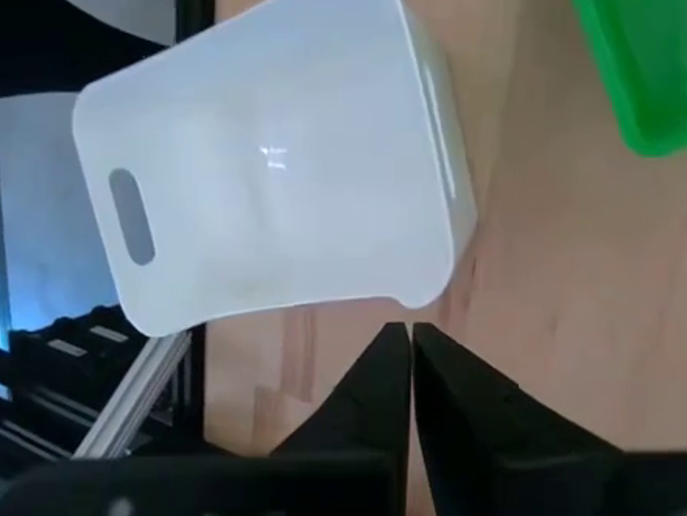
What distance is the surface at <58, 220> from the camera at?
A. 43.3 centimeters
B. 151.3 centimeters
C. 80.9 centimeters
B. 151.3 centimeters
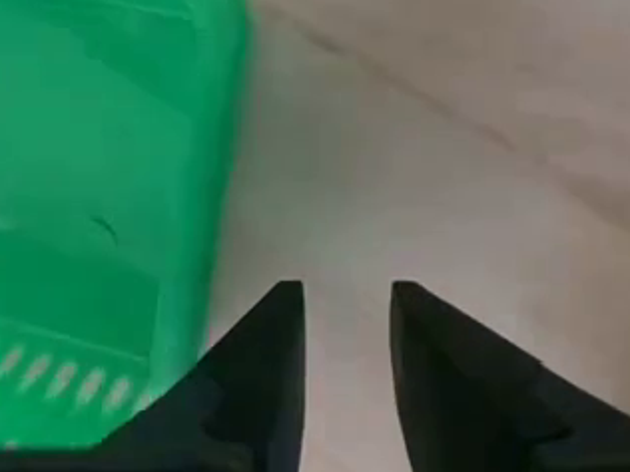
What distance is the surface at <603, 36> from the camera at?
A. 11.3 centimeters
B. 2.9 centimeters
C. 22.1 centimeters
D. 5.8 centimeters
A. 11.3 centimeters
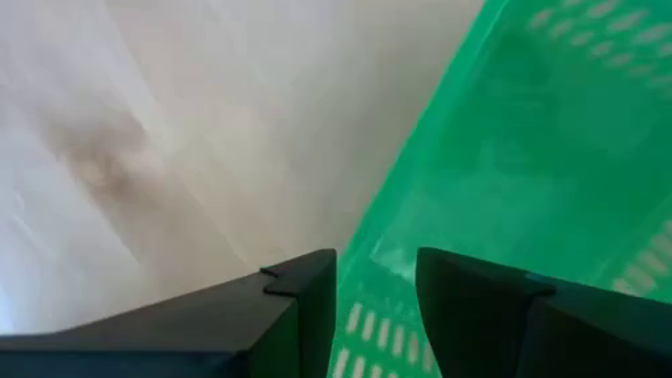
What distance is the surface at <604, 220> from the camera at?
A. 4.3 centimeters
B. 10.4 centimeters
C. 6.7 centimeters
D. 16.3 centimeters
D. 16.3 centimeters
